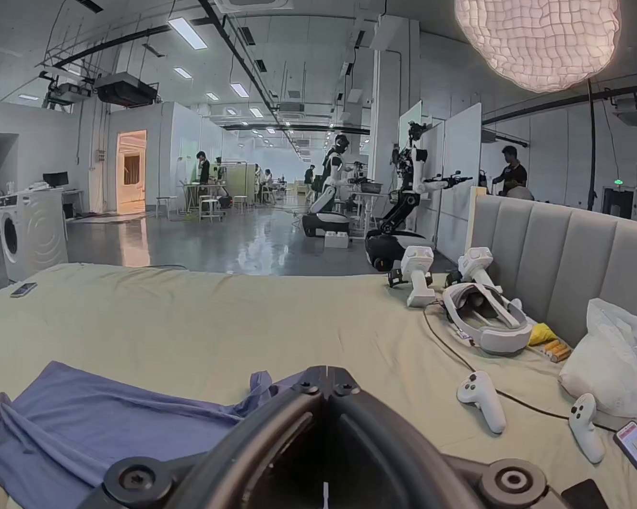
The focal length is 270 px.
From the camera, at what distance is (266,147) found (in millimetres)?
6667

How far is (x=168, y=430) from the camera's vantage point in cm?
31.6

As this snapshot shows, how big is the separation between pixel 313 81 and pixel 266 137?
85.24 inches

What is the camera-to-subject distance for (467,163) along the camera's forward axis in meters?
2.447

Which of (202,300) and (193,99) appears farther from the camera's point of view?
(193,99)

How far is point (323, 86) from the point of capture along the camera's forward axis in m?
6.673

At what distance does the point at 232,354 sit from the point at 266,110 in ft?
24.780

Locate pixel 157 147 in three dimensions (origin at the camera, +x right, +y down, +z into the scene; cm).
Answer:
(-416.4, -271.2, 588.3)

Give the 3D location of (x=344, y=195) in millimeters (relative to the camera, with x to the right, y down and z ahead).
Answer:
(411, -933, 4189)

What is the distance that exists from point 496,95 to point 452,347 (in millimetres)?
8308

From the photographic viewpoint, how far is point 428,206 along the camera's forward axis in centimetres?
362.6

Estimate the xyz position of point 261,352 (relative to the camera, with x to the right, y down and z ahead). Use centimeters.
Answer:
(-12.1, 20.8, 55.0)

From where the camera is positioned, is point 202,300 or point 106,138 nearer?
point 202,300

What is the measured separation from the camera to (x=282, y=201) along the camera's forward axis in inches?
259.48

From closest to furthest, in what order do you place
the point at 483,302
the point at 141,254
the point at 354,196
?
the point at 483,302
the point at 141,254
the point at 354,196

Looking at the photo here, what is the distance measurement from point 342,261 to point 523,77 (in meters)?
2.452

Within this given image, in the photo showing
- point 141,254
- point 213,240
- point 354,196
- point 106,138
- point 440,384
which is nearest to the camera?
point 440,384

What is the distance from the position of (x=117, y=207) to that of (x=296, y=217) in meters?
4.914

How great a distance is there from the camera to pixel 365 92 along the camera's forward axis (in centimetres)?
613.3

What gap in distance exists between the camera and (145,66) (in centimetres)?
484.1

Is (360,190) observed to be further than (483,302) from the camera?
Yes

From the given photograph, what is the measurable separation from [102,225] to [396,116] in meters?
6.747

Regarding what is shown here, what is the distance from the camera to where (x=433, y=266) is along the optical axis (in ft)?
9.261
